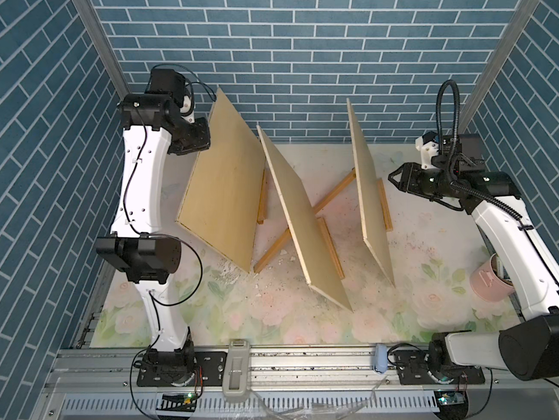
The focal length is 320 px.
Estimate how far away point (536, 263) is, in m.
0.446
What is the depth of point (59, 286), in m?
0.774
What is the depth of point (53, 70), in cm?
75.8
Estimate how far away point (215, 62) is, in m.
1.002
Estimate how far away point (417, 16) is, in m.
0.898
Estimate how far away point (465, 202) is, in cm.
54.7
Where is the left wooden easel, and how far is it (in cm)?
(262, 211), 96.7 cm
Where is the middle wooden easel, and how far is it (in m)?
(264, 212), 0.963 m
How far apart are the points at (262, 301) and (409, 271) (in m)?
0.428
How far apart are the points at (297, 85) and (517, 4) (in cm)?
65.6
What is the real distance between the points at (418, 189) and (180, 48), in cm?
79.1
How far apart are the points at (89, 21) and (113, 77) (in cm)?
17.4
